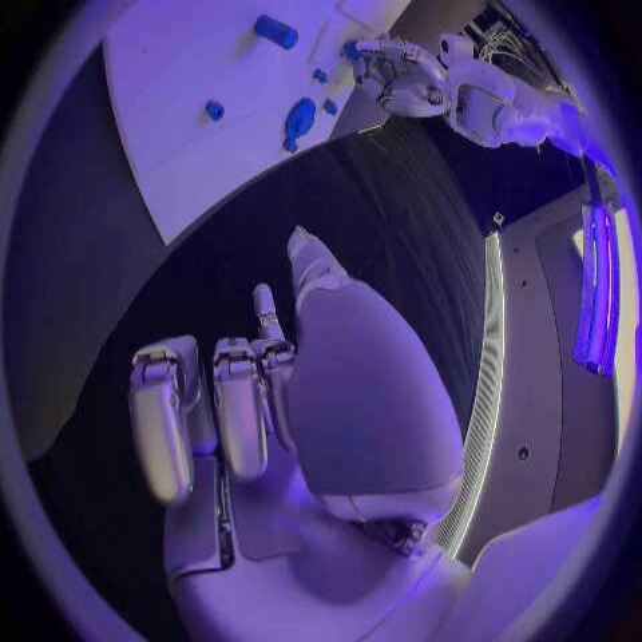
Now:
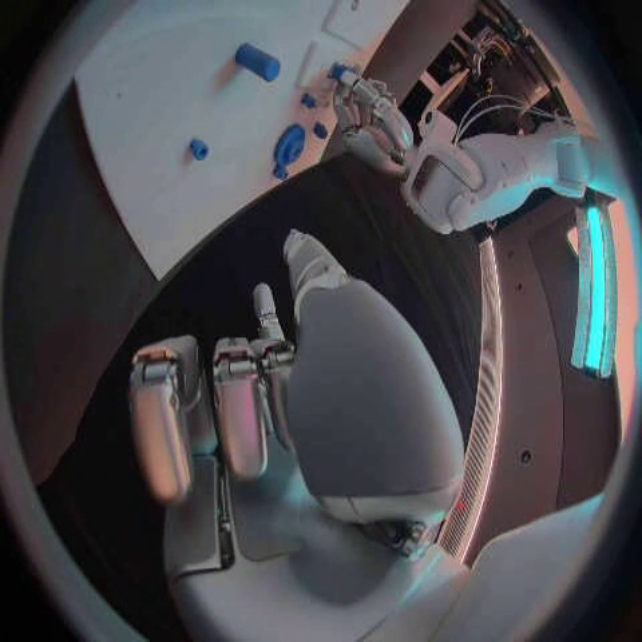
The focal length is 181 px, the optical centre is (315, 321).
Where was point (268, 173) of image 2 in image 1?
[278, 144]
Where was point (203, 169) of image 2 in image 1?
[218, 131]
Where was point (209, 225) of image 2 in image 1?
[218, 192]
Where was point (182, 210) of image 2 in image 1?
[194, 172]
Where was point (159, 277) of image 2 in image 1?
[166, 242]
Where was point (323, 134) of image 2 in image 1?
[333, 110]
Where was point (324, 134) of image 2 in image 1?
[334, 110]
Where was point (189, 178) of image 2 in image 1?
[203, 139]
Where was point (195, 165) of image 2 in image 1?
[211, 126]
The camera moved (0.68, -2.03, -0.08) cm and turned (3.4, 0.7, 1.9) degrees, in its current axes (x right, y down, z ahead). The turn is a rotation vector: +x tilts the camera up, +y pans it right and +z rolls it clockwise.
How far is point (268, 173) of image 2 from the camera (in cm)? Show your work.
In image 1: (278, 144)
Lens distortion: too large to triangulate
Estimated depth ≈ 25.1 cm
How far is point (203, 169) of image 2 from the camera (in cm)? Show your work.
In image 1: (218, 131)
Lens distortion: too large to triangulate
Estimated depth ≈ 13.8 cm
